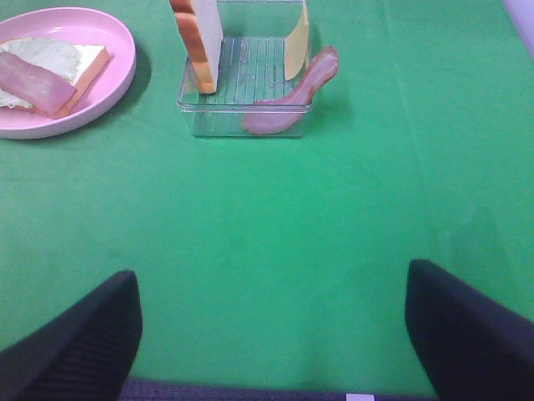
| in-plane offset from the tool axis to the pink-red bacon strip at (28, 81) | left 23.8 centimetres, then up 1.8 centimetres |
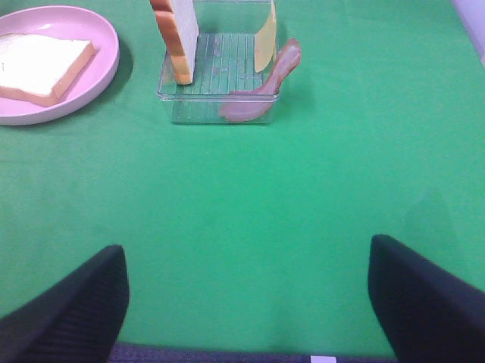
| in-plane offset from the tool axis to the bread slice at (176, 17) | left 6.3 centimetres, then up 7.8 centimetres |
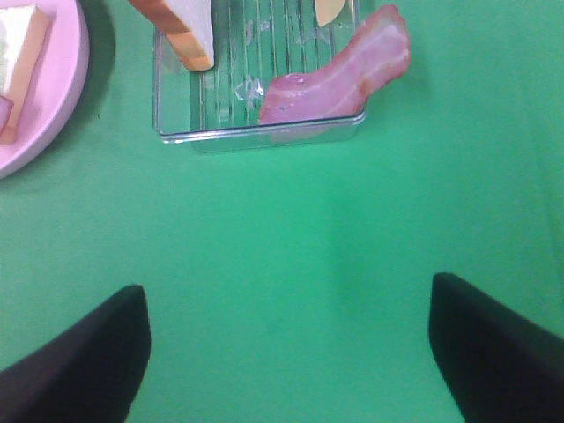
| in-plane offset from the tool axis to the cheese at (323, 12) | right 3.5 centimetres, then up 8.2 centimetres |
